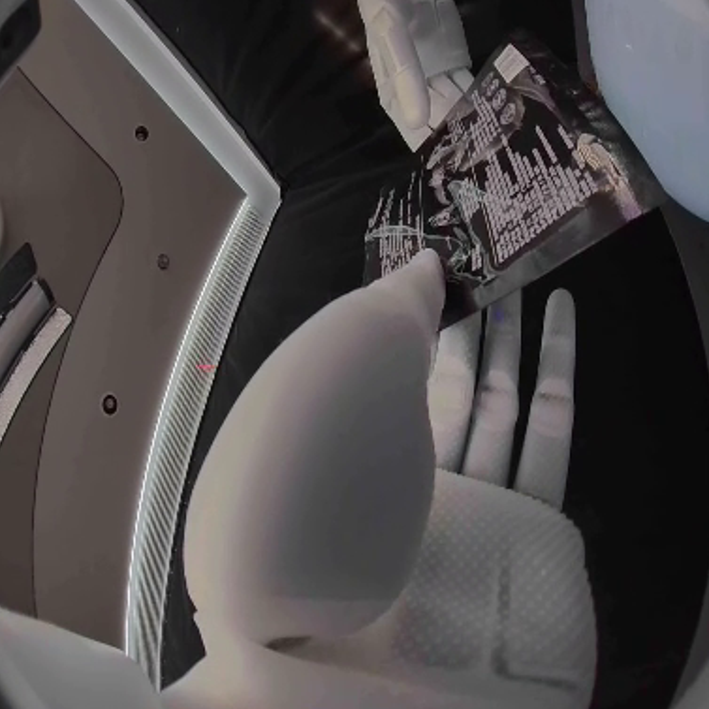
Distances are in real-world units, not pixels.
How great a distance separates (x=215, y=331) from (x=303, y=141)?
0.947 metres

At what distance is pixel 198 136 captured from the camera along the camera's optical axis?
3.373ft

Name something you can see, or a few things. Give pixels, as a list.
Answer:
- packet (512,187)

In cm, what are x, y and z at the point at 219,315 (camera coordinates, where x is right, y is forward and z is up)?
(-71.9, 123.4, 16.1)

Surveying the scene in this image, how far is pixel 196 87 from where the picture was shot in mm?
949

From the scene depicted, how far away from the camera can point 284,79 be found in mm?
931

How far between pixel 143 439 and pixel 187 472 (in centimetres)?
24.4

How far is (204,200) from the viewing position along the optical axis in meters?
1.124

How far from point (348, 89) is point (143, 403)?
4.858ft

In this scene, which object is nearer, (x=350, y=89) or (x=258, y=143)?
(x=350, y=89)

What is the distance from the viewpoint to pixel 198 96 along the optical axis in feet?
3.192

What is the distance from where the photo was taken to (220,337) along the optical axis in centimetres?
123.8

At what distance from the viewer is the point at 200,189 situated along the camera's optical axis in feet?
3.600

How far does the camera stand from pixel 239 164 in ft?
4.060

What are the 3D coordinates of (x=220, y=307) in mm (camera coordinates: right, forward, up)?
(-713, 1240, 194)

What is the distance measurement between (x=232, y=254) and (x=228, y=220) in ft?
0.523
